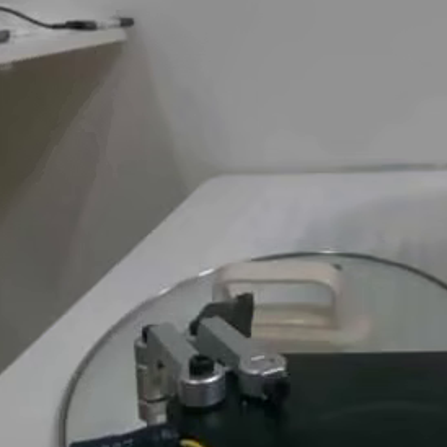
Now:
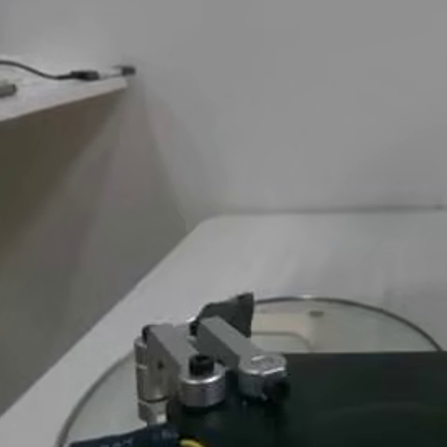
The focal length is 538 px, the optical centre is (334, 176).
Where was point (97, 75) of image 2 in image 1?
[94, 25]
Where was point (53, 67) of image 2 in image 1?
[47, 16]
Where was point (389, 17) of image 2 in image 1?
out of view
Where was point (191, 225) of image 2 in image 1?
[193, 186]
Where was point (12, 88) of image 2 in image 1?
[4, 34]
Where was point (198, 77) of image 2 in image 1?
[200, 29]
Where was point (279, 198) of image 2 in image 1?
[285, 157]
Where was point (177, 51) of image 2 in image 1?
[177, 1]
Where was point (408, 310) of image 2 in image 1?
[426, 265]
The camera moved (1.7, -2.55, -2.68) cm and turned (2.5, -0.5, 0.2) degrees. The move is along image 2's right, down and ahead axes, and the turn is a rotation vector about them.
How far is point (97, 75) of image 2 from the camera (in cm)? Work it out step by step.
Match in image 1: (94, 25)
Lens distortion: small
With the camera's turn undone = (94, 25) rotated by (-2.5, 0.5, -0.2) degrees = (102, 51)
Disparity in y = 51 - 75 = -24 px
Pixels from centre = 51 - 176 = -125 px
Depth = (focal length · move down - pixels from centre · move ahead) / disparity = (538 · (-2.55) - (-125) · (-2.68)) / (-24) = (-1371.9 - 335) / (-24) = -1706.9 / (-24) = 71.1 cm
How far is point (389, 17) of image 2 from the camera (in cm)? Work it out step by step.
Match in image 1: out of view, so can't triangulate
Depth by eye ≈ 67.1 cm
